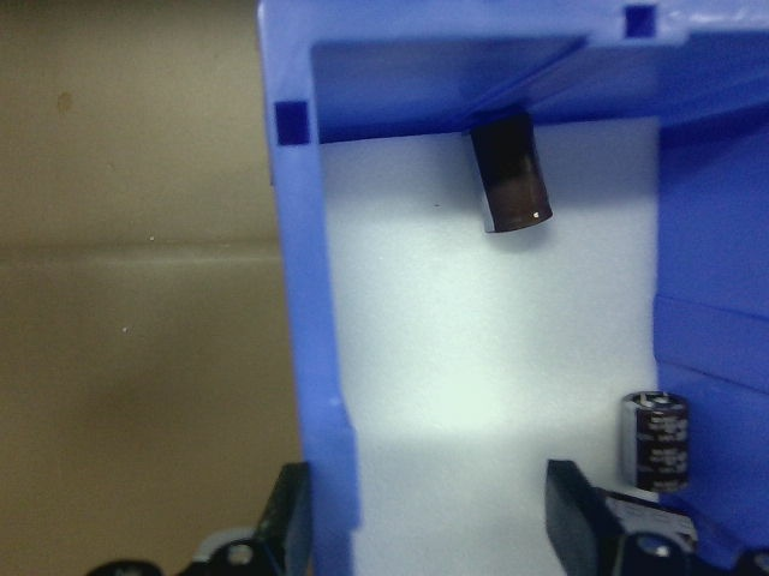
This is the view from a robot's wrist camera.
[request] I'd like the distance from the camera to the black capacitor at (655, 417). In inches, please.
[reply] 10.3
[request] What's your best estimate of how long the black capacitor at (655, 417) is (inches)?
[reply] 1.8
